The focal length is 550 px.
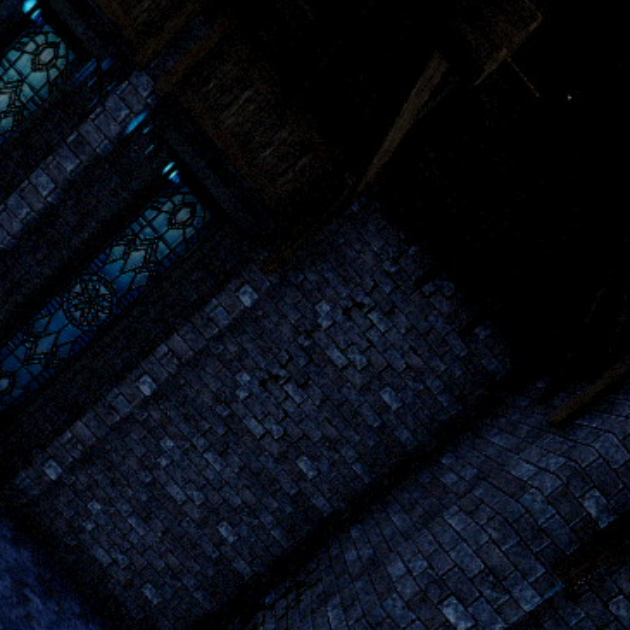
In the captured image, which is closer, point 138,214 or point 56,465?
point 56,465

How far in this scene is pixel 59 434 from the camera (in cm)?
783

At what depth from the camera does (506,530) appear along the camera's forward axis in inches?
187

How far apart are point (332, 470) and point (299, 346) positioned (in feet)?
6.16

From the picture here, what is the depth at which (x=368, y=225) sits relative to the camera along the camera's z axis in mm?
8134

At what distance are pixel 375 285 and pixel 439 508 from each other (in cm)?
320

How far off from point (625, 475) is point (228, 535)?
519 cm

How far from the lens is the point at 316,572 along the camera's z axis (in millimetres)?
6953

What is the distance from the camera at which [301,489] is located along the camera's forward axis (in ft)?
25.8

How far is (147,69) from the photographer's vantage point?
26.0ft

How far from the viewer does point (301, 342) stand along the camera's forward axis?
26.2 feet

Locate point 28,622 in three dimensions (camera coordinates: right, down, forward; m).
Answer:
(-3.68, 3.94, 6.12)

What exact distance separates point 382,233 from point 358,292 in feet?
2.79

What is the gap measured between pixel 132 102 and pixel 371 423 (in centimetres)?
558

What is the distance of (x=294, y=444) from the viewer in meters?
7.91

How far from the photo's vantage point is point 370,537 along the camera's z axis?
6830mm

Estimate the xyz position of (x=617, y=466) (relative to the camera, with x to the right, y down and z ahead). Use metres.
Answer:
(2.47, 1.31, 4.85)

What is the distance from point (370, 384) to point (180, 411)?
9.11 ft

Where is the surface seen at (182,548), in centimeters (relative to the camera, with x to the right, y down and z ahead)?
(-201, 353, 769)

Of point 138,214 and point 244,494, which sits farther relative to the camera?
point 138,214
